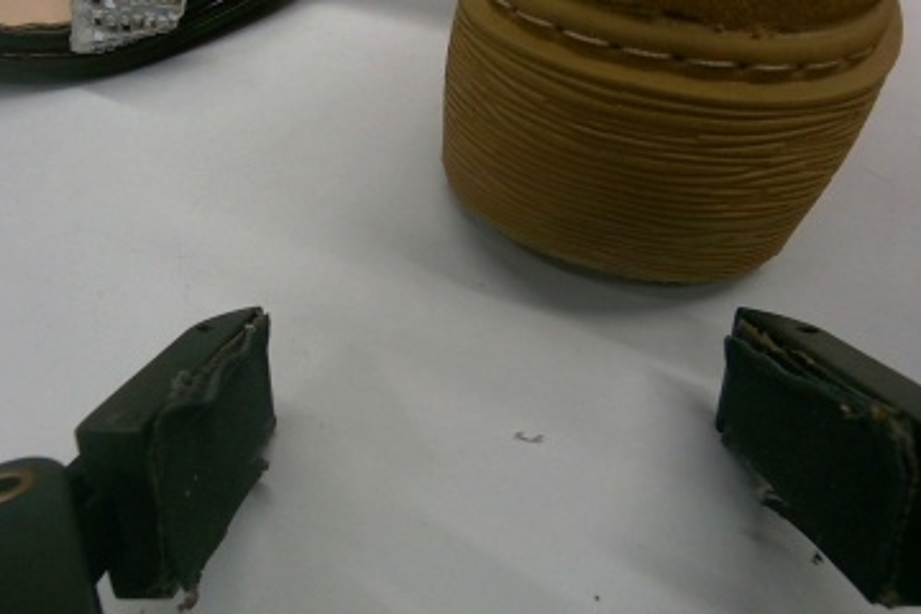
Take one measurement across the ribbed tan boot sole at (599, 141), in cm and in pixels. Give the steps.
True size ≈ 7.5 cm
Opposite edges: (446, 141), (853, 141)
Size in the image = 853 - 446 = 407 px
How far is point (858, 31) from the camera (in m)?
0.088
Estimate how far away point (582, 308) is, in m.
0.117
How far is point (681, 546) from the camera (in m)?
0.088
